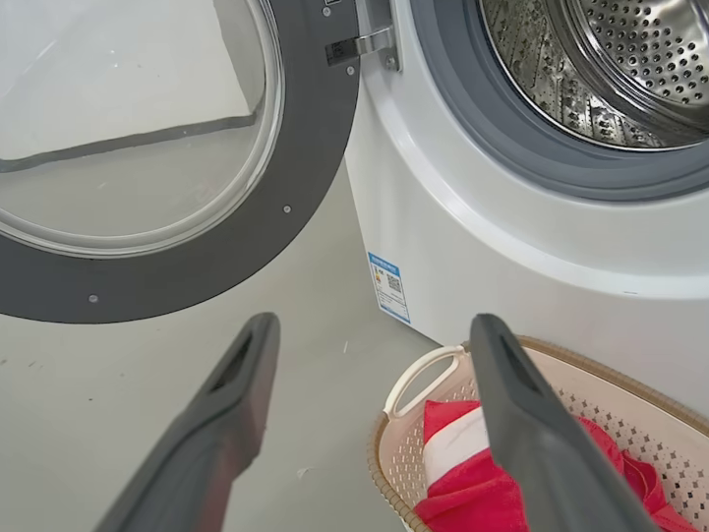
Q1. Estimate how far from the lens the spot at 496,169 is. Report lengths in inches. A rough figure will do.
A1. About 18 inches.

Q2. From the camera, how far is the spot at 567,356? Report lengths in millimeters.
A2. About 468 millimeters.

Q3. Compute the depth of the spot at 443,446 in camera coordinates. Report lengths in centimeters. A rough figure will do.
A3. About 44 centimeters.

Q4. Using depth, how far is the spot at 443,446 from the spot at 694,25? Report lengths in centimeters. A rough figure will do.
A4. About 57 centimeters.

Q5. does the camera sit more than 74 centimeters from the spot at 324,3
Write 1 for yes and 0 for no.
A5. 0

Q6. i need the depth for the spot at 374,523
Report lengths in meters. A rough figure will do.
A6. About 0.52 meters.

